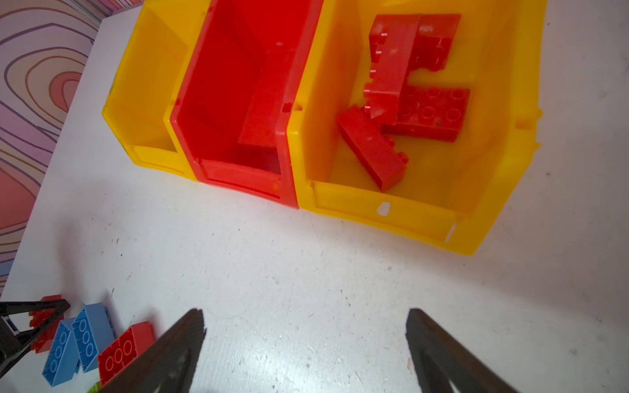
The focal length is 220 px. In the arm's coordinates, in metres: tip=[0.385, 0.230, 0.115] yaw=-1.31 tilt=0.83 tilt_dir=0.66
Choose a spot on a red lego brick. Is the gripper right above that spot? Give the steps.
Red lego brick: at (136, 339)
Going straight down, the gripper lands at: (347, 292)
Gap right in the image ~ -0.227 m
Gap up in the image ~ -0.050 m
Image right, in the arm's axes = (cos(yaw), sin(yaw)) = (cos(-1.31), sin(-1.31)) = (0.258, -0.966)
Image up, in the arm's axes = (-sin(yaw), cos(yaw)) = (0.966, 0.258)
Move = gap right * image right + gap up * image up = -0.227 * (0.258, -0.966) + (-0.050) * (0.966, 0.258) = (-0.107, 0.206) m
New position = tip + move = (0.385, 0.230) + (-0.107, 0.206) = (0.278, 0.436) m
Distance to move = sqrt((-0.107)**2 + 0.206**2) = 0.232 m
Lined up (within 0.02 m)? 0.232 >= 0.02, so no
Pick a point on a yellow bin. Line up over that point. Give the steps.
Yellow bin: at (160, 48)
Going straight down, the gripper lands at: (347, 292)
Gap right in the image ~ -0.207 m
Gap up in the image ~ 0.268 m
Image right, in the arm's axes = (cos(yaw), sin(yaw)) = (cos(-1.31), sin(-1.31)) = (0.258, -0.966)
Image up, in the arm's axes = (-sin(yaw), cos(yaw)) = (0.966, 0.258)
Move = gap right * image right + gap up * image up = -0.207 * (0.258, -0.966) + 0.268 * (0.966, 0.258) = (0.205, 0.269) m
New position = tip + move = (0.385, 0.230) + (0.205, 0.269) = (0.590, 0.499) m
Distance to move = sqrt(0.205**2 + 0.269**2) = 0.338 m
Lined up before moving (within 0.02 m)? 0.338 >= 0.02, so no
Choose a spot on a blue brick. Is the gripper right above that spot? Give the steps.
Blue brick: at (90, 325)
Going straight down, the gripper lands at: (347, 292)
Gap right in the image ~ -0.311 m
Gap up in the image ~ -0.044 m
Image right, in the arm's axes = (cos(yaw), sin(yaw)) = (cos(-1.31), sin(-1.31)) = (0.258, -0.966)
Image up, in the arm's axes = (-sin(yaw), cos(yaw)) = (0.966, 0.258)
Move = gap right * image right + gap up * image up = -0.311 * (0.258, -0.966) + (-0.044) * (0.966, 0.258) = (-0.123, 0.289) m
New position = tip + move = (0.385, 0.230) + (-0.123, 0.289) = (0.262, 0.519) m
Distance to move = sqrt((-0.123)**2 + 0.289**2) = 0.314 m
Lined up (within 0.02 m)? 0.314 >= 0.02, so no
